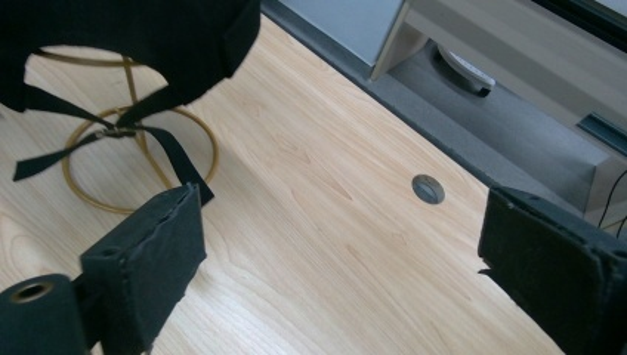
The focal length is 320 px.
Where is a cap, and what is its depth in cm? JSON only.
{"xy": [126, 36], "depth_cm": 18.3}
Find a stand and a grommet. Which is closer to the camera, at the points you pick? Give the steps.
Stand: at (138, 157), depth ≈ 36.1 cm
Grommet: at (428, 187), depth ≈ 44.9 cm
Compare the depths: 36.1 < 44.9
Closer: stand
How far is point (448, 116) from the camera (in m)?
1.629
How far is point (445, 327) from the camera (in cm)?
33.6
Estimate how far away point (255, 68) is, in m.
0.501
